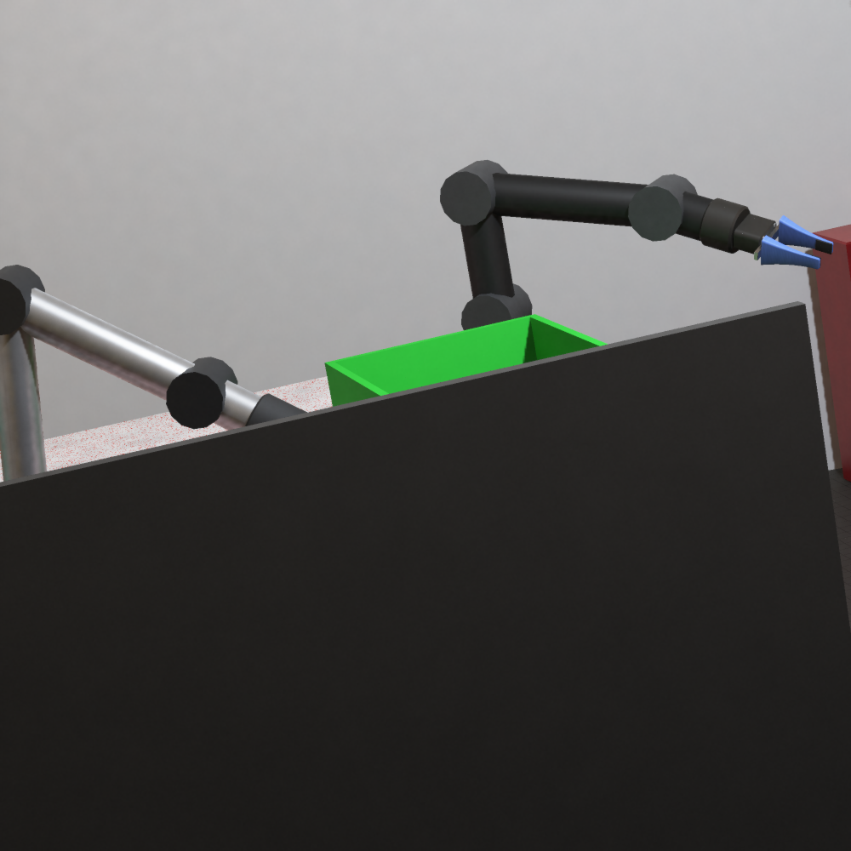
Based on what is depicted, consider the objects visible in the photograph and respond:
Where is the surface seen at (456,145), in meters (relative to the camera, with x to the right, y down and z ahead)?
(0.067, -0.601, 5.783)

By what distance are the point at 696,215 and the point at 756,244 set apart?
9.4 cm

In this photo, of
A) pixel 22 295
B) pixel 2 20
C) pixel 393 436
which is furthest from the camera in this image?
pixel 2 20

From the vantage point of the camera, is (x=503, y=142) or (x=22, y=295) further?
(x=503, y=142)

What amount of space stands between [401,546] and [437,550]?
3.9 cm

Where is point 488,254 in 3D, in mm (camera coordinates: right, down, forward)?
(87, -239, 3752)

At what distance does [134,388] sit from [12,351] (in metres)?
2.704

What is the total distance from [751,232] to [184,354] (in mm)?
2454

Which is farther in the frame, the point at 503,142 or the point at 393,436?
the point at 503,142

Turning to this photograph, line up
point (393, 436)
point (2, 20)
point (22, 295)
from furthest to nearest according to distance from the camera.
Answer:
point (2, 20), point (22, 295), point (393, 436)

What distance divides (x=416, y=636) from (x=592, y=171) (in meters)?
3.136

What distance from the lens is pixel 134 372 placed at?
10.451 ft

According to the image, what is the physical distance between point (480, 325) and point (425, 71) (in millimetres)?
2070

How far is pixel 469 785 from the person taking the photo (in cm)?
283.2

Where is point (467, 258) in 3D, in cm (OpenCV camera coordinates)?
(5.9, -23.4, 377.2)

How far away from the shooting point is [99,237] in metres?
5.810

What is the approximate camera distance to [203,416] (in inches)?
125.18

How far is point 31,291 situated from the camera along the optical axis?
3.185 metres

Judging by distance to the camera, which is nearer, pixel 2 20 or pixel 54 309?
pixel 54 309

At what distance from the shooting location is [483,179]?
3710 mm

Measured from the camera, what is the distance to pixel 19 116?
5.746 meters

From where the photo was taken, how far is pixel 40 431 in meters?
3.233

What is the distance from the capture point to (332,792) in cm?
279.3
